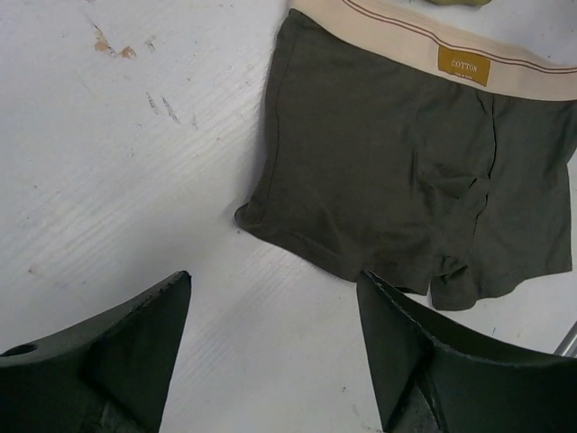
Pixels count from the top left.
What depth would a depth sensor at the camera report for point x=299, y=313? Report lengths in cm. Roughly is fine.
Close to 26 cm.
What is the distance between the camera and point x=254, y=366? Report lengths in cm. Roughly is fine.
The depth is 25 cm.
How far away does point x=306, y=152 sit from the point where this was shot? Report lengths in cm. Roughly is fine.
It's roughly 26 cm from the lens.
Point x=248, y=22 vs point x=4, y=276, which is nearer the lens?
Point x=4, y=276 sits closer.
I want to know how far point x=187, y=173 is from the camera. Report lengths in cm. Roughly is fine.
The camera is 23 cm from point x=187, y=173.
